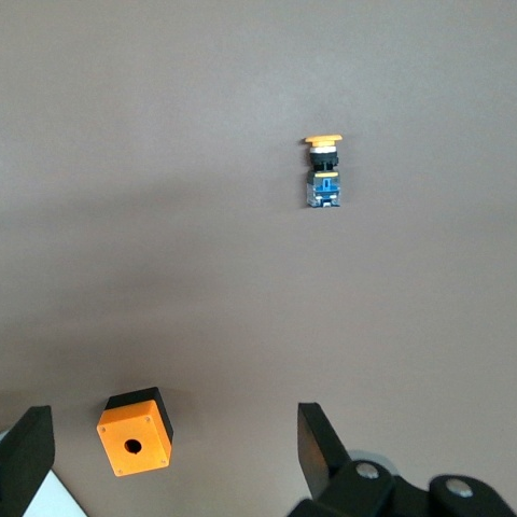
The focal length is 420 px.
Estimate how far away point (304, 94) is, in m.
0.46
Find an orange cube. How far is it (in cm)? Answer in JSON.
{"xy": [137, 434], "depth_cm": 51.1}
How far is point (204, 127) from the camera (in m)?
0.47
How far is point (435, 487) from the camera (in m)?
0.10
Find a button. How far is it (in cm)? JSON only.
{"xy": [324, 173], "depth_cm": 45.3}
